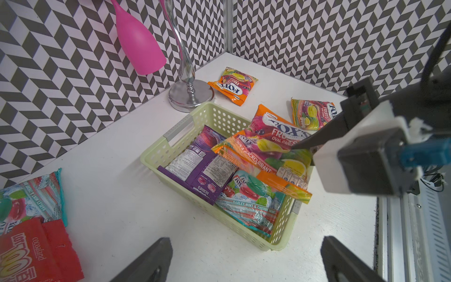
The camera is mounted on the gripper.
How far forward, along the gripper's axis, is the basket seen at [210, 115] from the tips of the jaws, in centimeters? Roughly 37.5 centimeters.
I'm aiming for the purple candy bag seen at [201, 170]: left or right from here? Left!
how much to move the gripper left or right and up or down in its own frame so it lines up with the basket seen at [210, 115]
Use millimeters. Aligning the claw with the basket seen at [210, 115] in the gripper's frame takes 73 millimeters to the left and 33 millimeters down.
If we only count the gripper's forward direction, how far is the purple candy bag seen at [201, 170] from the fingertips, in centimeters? It's 22.4 centimeters.
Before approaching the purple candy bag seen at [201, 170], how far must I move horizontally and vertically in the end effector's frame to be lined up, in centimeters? You'd move 7.7 centimeters to the left and 10.8 centimeters down.
